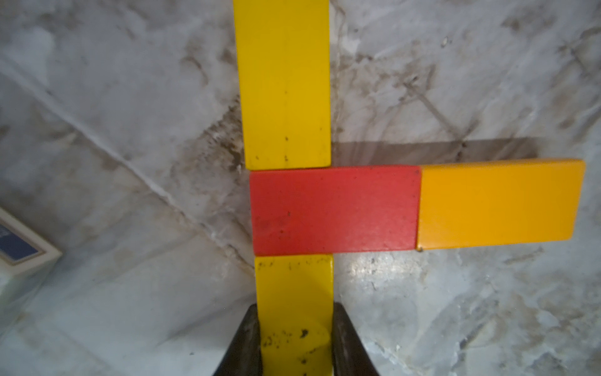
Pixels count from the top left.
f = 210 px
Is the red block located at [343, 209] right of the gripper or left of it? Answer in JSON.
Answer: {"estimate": "right"}
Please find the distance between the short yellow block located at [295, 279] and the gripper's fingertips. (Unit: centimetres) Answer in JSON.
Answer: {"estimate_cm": 2.5}
